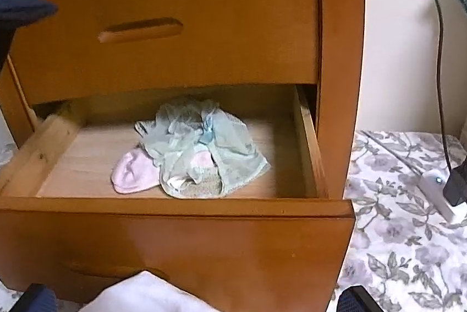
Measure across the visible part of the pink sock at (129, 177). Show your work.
Physical size ~ 5.9 cm
Edge pixels: (114, 188), (153, 161)
Size in the image = sqrt((153 - 114)**2 + (188 - 161)**2) = 47 px
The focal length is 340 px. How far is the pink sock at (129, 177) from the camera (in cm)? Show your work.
Distance = focal length * physical size / size in the image = 340 * 5.9 / 47 = 42.7 cm
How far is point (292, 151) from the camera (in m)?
0.43
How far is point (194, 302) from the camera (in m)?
0.25
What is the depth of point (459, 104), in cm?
64.4
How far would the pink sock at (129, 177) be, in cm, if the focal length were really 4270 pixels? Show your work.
Distance = focal length * physical size / size in the image = 4270 * 5.9 / 47 = 536.0 cm
